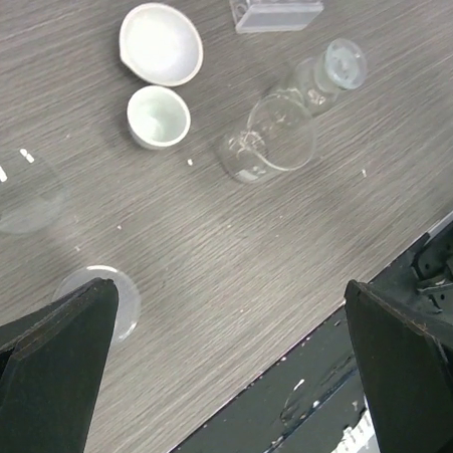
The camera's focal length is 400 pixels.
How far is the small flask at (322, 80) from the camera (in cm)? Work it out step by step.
Real span ≈ 3.8 cm
Edge pixels: (307, 59), (336, 98)
Apparent span = √((336 - 307)² + (98 - 59)²) = 49 px
Depth = focal length · real span / apparent span = 400 · 3.8 / 49 = 31.0 cm
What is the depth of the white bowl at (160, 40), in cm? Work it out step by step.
Real span ≈ 6.5 cm
Edge pixels: (120, 44), (202, 44)
Apparent span = 202 - 120 = 82 px
Depth = focal length · real span / apparent span = 400 · 6.5 / 82 = 31.7 cm
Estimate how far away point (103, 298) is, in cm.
13.3
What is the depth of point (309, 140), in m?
0.301
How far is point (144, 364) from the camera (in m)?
0.309
